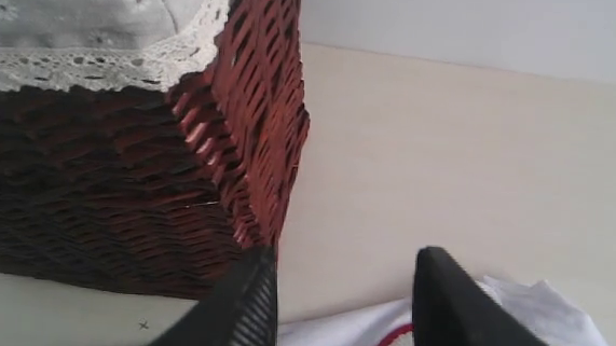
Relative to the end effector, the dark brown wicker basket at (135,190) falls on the left.
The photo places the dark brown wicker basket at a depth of 30 cm.
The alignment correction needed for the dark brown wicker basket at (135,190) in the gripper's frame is 12 cm left and 6 cm down.
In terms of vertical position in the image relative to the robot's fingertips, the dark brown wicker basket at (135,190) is further up.
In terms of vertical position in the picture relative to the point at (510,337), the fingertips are further up.
